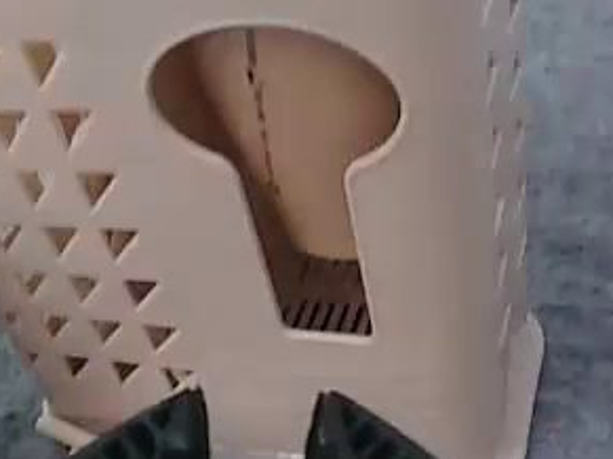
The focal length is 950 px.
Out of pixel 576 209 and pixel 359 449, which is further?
pixel 576 209

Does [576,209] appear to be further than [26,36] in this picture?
Yes

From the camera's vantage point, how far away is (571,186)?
311 mm

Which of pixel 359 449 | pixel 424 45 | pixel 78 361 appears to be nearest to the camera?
pixel 359 449

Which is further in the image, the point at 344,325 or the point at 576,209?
the point at 576,209

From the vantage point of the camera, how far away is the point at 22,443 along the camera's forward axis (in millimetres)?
265

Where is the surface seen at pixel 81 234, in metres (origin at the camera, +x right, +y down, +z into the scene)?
(-0.051, 0.001, 0.213)

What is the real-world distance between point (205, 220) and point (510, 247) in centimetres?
6.7

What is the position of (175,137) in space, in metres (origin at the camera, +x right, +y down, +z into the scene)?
(-0.026, -0.018, 0.185)

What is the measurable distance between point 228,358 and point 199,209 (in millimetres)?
47

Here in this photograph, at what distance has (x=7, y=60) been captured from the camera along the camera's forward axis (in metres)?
0.18

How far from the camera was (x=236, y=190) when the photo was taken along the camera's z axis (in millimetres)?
188

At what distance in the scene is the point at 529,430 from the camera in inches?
9.42

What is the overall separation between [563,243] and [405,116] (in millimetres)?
136

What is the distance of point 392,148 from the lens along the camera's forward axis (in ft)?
0.56

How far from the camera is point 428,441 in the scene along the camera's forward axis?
22.5 cm

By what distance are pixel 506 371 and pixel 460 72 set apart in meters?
0.09

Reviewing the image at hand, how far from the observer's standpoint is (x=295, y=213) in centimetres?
20.0

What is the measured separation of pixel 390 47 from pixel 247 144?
0.143ft

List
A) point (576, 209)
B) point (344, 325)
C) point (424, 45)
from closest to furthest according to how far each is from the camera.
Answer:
1. point (424, 45)
2. point (344, 325)
3. point (576, 209)

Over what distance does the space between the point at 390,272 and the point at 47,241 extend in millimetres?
82

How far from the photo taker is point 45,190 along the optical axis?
0.21m

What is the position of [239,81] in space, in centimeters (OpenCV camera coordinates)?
(-1.3, -2.8, 18.0)
